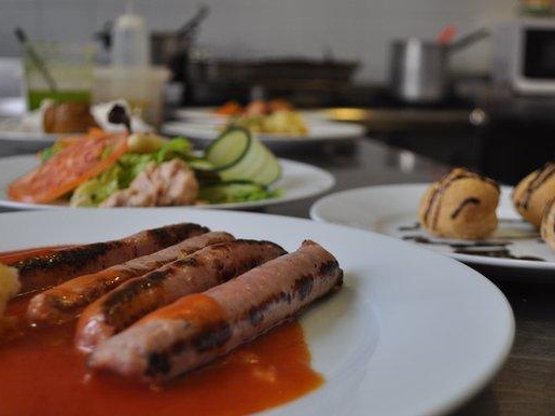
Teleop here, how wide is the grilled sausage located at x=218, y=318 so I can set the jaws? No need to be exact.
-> 1 in
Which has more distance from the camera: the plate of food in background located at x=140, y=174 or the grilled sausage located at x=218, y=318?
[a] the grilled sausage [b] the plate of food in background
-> b
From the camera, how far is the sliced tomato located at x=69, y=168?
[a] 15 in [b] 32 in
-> b
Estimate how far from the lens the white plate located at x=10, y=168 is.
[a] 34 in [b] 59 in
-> a
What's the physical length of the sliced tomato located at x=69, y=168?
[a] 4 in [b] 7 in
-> a
